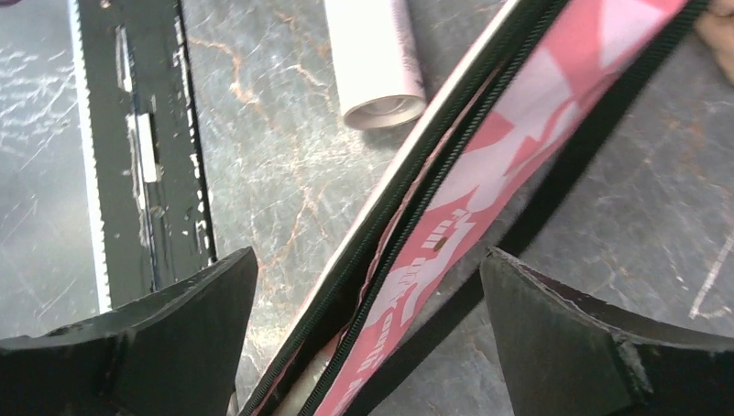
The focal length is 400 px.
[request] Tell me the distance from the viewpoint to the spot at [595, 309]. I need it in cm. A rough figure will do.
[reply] 9 cm
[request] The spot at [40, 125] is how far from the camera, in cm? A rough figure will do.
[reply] 43 cm
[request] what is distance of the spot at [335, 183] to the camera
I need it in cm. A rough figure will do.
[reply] 35 cm
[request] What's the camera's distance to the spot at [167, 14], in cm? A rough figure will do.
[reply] 40 cm
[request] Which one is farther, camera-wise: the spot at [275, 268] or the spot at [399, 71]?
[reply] The spot at [275, 268]
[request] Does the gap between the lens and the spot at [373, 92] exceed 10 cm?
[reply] Yep
